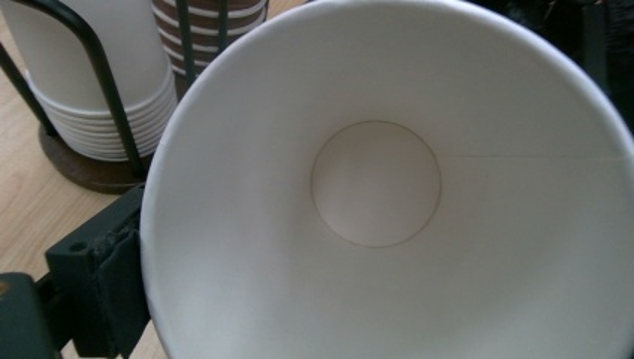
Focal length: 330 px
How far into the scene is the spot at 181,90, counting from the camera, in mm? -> approximately 257 millimeters
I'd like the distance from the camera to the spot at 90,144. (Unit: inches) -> approximately 7.7 inches
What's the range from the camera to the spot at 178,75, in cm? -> approximately 26.5 centimeters
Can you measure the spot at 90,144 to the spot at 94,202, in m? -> approximately 0.038 meters
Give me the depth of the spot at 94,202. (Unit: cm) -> approximately 20.7 centimeters
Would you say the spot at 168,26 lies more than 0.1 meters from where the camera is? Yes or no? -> yes
